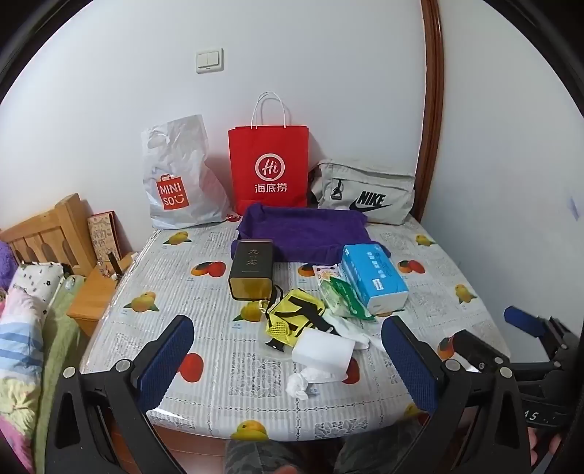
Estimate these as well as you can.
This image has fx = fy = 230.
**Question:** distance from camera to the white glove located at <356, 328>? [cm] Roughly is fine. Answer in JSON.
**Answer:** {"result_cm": 36}

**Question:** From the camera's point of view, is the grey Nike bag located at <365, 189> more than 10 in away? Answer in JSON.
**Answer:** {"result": true}

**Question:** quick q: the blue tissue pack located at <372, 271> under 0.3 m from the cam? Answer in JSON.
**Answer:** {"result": false}

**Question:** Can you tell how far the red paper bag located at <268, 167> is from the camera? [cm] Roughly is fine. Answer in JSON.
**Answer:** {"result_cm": 62}

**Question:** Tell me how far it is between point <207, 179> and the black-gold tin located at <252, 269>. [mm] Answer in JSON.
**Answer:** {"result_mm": 325}

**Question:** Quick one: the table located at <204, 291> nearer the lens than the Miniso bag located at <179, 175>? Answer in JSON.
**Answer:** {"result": true}

